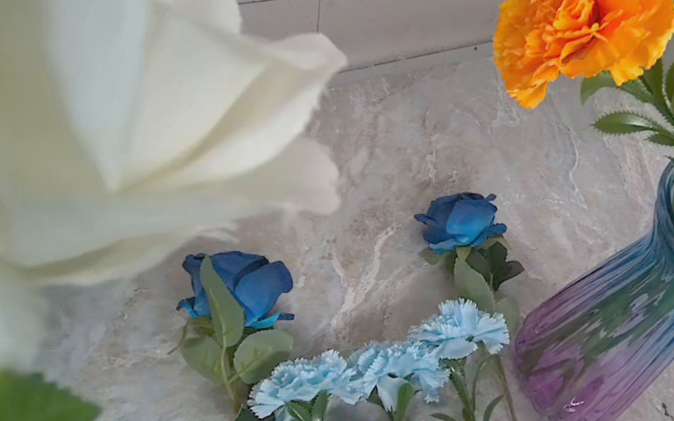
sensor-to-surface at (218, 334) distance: 39.4 cm
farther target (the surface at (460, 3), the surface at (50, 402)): the surface at (460, 3)
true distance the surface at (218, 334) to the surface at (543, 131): 37.3 cm
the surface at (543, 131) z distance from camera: 56.8 cm
